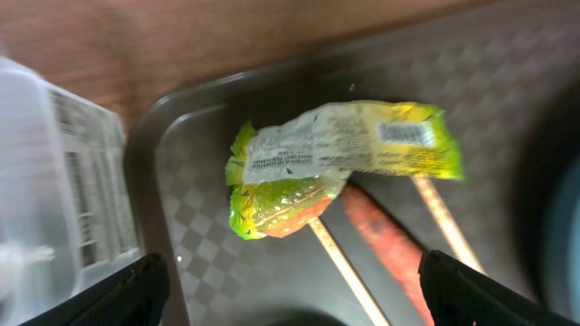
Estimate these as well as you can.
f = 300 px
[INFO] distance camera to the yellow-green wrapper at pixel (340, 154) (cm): 15.5
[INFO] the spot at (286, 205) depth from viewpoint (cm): 16.2
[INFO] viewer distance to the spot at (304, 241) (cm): 18.9
